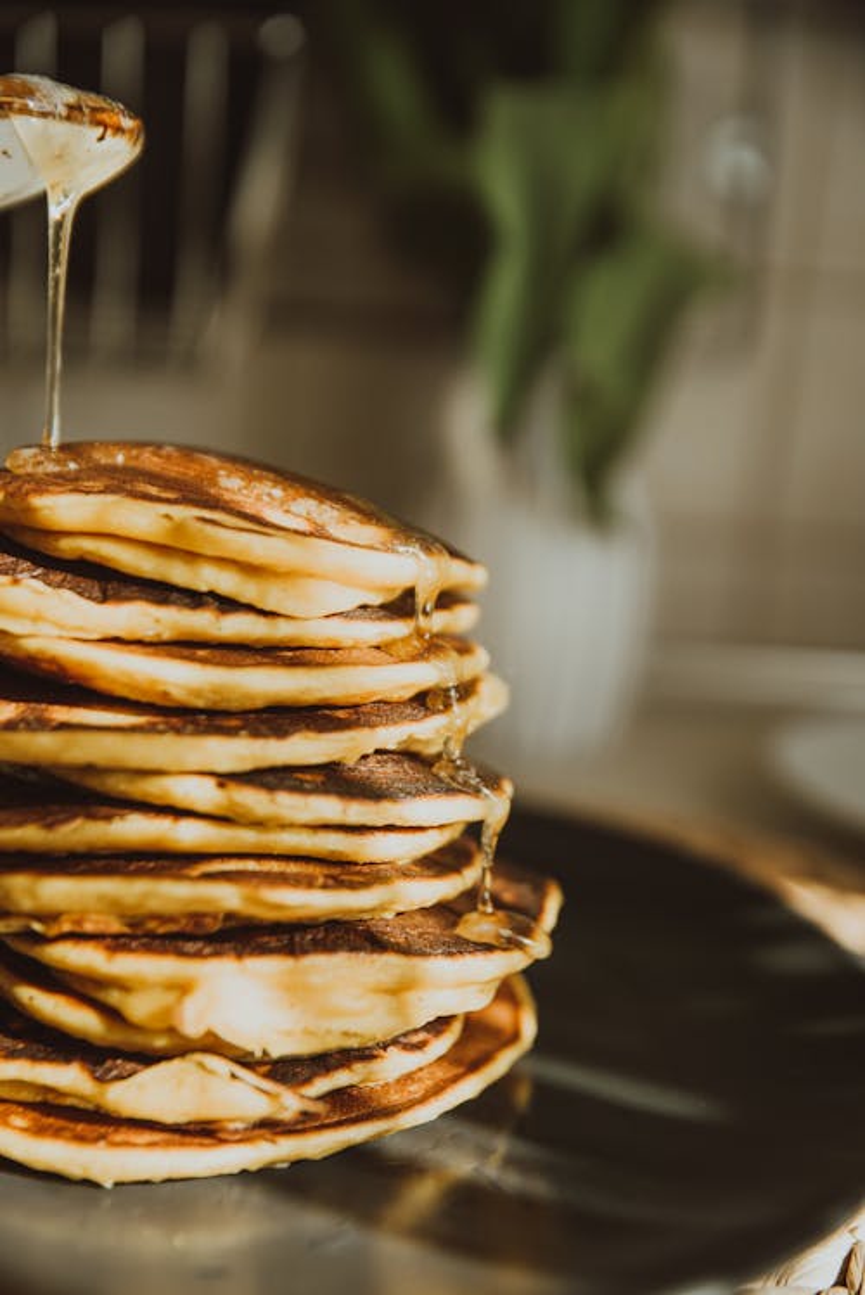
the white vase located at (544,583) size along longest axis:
6.6 in
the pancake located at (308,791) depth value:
21.4 in
